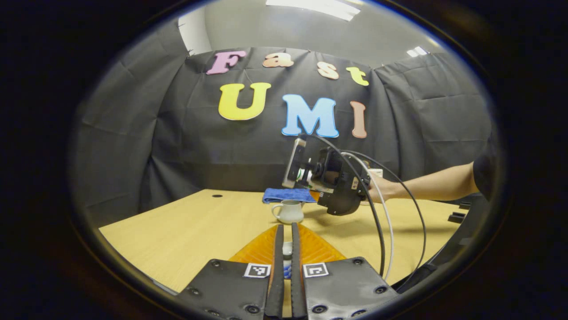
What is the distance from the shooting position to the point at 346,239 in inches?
11.10

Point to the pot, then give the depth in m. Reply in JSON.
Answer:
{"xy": [289, 210], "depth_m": 0.397}

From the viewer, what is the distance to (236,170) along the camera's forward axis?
0.794 meters

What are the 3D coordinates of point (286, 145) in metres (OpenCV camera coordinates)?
(0.010, -0.123, 0.819)

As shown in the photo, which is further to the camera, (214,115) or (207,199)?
(214,115)

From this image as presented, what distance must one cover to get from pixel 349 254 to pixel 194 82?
136.3 cm

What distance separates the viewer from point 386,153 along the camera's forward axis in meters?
0.844

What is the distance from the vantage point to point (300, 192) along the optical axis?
0.700 metres

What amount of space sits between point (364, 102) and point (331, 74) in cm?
37.8

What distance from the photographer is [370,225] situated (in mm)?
337

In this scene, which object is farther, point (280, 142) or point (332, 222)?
point (280, 142)

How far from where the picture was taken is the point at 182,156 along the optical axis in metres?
0.735

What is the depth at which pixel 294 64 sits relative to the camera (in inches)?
33.94

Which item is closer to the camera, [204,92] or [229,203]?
[229,203]

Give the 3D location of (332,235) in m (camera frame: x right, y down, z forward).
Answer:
(0.125, 0.214, 0.311)

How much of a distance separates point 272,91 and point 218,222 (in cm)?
88.7

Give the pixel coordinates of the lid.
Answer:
[287, 250]

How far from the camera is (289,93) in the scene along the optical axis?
2.748 ft

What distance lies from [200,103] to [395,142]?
146.0cm
